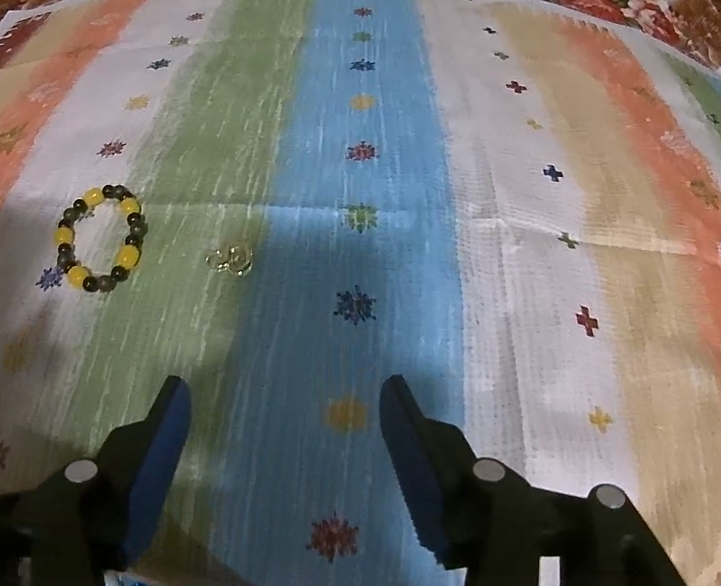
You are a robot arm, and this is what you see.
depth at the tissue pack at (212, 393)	tissue pack not found
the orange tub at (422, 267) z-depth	no orange tub in this image
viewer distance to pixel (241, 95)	32.0 centimetres
